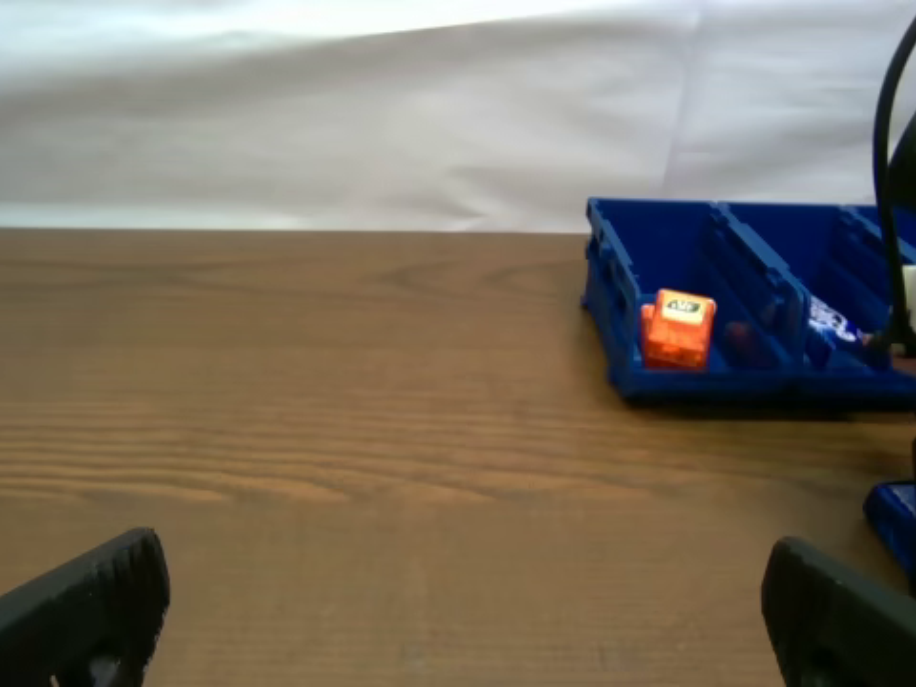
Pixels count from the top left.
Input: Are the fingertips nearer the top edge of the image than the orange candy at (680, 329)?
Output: no
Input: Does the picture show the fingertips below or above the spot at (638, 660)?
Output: above
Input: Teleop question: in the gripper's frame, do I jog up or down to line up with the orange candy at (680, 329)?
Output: down
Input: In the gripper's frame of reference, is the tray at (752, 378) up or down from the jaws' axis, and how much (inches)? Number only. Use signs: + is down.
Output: 4.2
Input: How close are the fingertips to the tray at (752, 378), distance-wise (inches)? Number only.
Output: 12.7
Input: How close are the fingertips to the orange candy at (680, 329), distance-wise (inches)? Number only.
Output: 12.9
